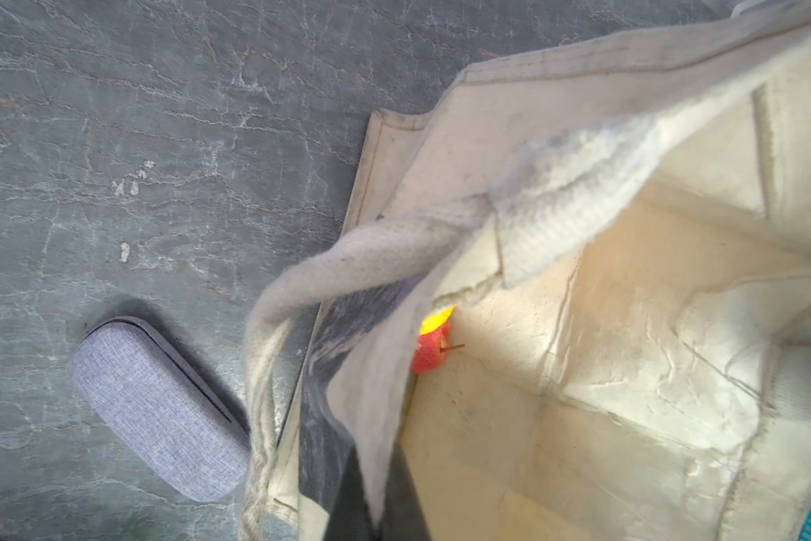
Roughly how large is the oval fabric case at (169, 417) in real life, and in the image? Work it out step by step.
True size: about 15.8 cm
Opposite edges: (90, 333), (235, 487)
Size in the image = sqrt((235 - 90)^2 + (487 - 333)^2) = 212 px
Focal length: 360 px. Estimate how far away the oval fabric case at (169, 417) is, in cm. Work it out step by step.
Distance = focal length * true size / size in the image = 360 * 15.8 / 212 = 26.8 cm
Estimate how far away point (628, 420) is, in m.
0.286
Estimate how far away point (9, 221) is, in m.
0.263
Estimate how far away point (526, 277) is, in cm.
8.4
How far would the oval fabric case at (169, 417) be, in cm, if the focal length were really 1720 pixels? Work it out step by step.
Distance = focal length * true size / size in the image = 1720 * 15.8 / 212 = 128.2 cm
